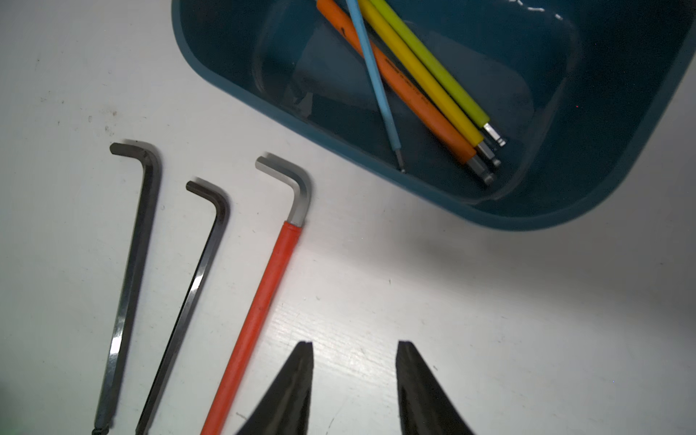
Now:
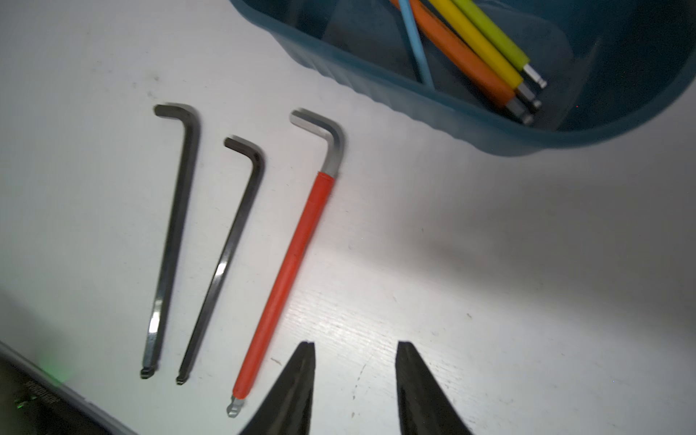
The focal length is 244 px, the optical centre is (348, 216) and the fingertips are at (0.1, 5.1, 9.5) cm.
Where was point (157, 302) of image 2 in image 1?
[115, 338]
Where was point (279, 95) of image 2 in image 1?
[243, 138]
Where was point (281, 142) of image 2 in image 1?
[247, 186]
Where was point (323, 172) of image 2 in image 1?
[289, 222]
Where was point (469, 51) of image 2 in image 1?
[433, 107]
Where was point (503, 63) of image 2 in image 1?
[465, 121]
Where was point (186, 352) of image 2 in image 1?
[145, 408]
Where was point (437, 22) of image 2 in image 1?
[402, 77]
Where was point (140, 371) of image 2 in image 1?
[92, 432]
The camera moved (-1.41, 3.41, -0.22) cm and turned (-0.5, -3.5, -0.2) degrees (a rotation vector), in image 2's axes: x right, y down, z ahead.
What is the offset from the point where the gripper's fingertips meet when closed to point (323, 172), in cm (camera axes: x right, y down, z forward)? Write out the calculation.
Match in image 1: (289, 222)
Lens distortion: small, but non-square pixels can throw off triangulation
Estimated depth ≈ 19.0 cm
Right of the camera ≈ -2.0 cm
Down from the camera ≈ -3.2 cm
Offset = (right, down, depth) - fingertips = (-2.0, -3.2, 19.0) - (0.1, 5.1, 9.5) = (-2.1, -8.3, 9.5) cm
Would closing now pinch that exact spot? no
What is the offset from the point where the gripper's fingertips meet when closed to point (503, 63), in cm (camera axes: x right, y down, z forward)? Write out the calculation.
Match in image 1: (465, 121)
Lens distortion: small, but non-square pixels can throw off triangulation
Estimated depth ≈ 16.3 cm
Right of the camera ≈ 10.3 cm
Down from the camera ≈ -9.5 cm
Offset = (right, down, depth) - fingertips = (10.3, -9.5, 16.3) - (0.1, 5.1, 9.5) = (10.2, -14.6, 6.8) cm
Would closing now pinch that exact spot? no
